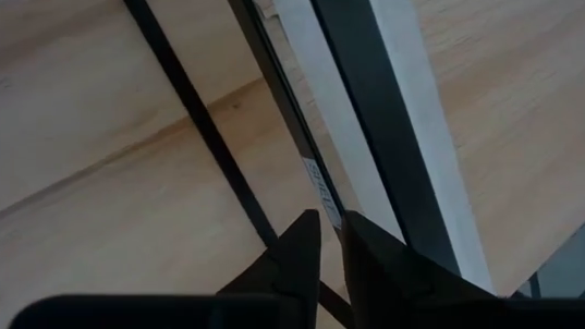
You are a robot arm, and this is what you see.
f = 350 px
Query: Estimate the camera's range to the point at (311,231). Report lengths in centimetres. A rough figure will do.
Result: 9 centimetres
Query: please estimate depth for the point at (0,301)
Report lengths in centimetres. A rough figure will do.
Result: 20 centimetres
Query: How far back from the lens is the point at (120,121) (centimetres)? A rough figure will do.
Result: 21 centimetres
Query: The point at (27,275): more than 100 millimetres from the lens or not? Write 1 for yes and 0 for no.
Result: 1
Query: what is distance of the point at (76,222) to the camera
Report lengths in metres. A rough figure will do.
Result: 0.21 metres
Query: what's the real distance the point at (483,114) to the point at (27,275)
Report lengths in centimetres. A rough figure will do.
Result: 39 centimetres
